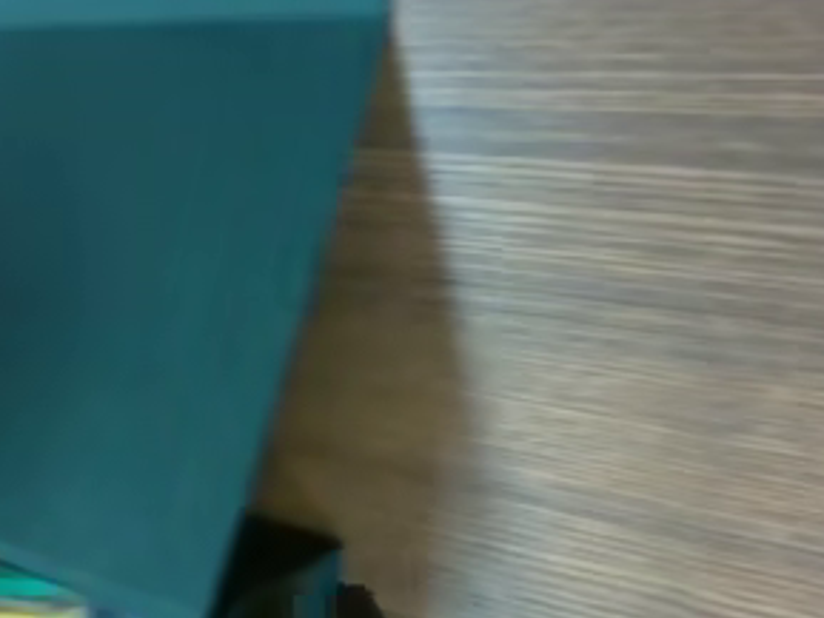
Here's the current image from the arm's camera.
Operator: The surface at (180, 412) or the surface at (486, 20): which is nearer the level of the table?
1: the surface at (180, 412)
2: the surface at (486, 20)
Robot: 2
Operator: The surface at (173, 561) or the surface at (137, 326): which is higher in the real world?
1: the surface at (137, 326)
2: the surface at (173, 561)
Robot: 2
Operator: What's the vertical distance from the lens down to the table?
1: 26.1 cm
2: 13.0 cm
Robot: 1
